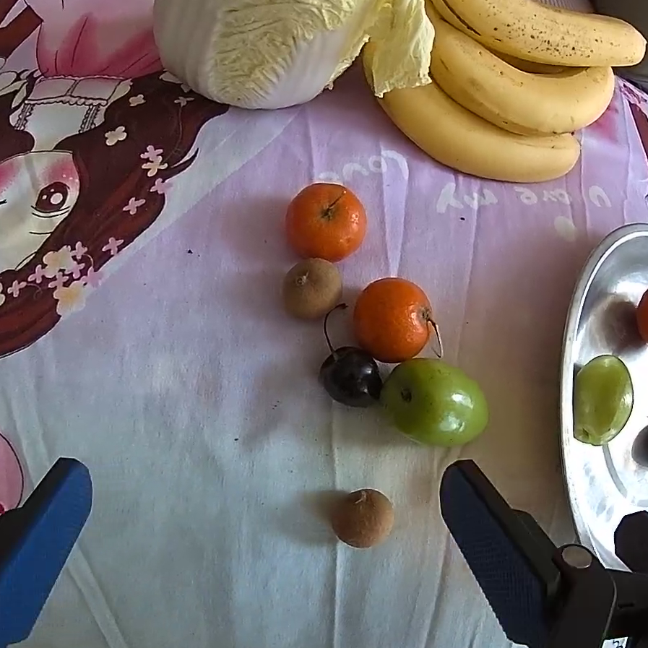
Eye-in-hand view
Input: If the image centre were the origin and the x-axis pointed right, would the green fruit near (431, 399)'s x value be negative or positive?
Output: Positive.
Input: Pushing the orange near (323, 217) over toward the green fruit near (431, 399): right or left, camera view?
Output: Right.
